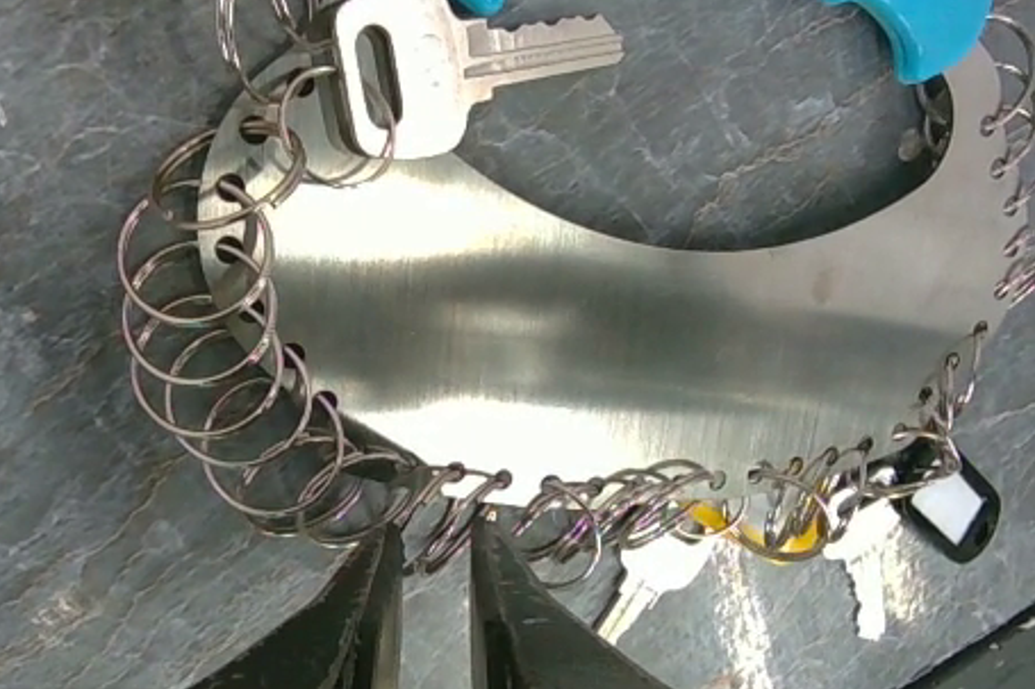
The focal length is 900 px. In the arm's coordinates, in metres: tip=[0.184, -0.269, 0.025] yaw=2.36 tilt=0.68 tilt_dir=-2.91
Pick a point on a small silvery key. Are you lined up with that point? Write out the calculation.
Small silvery key: at (446, 64)
Spot straight below the gripper: (402, 512)
Error right in the image ≈ 0.006 m
Error up in the image ≈ 0.075 m
Image right, in the arm's axes = (cos(yaw), sin(yaw)) = (cos(2.36), sin(2.36)) = (-0.710, 0.704)
Image up, in the arm's axes = (-sin(yaw), cos(yaw)) = (-0.704, -0.710)
Move = error right * image right + error up * image up = 0.006 * (-0.710, 0.704) + 0.075 * (-0.704, -0.710) = (-0.057, -0.049) m
Target = tip + move = (0.184, -0.269) + (-0.057, -0.049) = (0.127, -0.318) m
Distance to move = sqrt((-0.057)^2 + (-0.049)^2) = 0.075 m
Lined up (within 0.02 m)? 0.075 >= 0.02, so no
